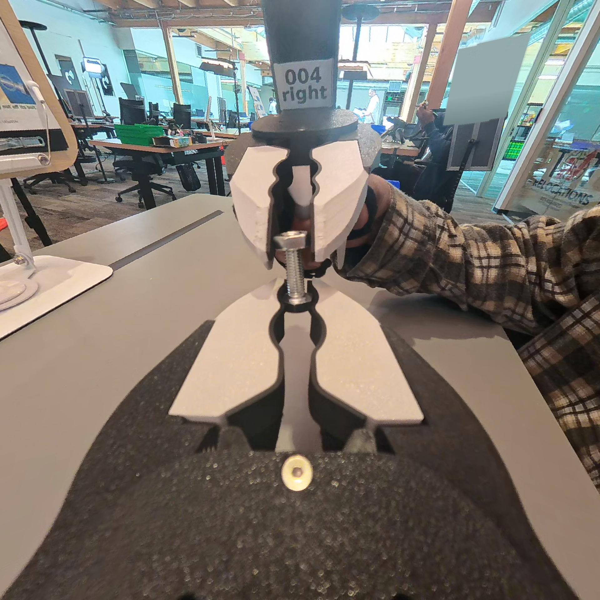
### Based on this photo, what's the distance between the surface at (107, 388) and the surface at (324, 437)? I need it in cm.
Close to 20.4 cm.

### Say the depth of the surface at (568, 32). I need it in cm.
Roughly 336.0 cm.

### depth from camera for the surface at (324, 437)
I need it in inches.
Looks like 8.2 in.

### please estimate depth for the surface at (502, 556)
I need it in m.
0.040 m or so.

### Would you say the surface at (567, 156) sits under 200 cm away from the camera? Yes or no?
No.

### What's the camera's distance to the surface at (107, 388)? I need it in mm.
Looks like 235 mm.

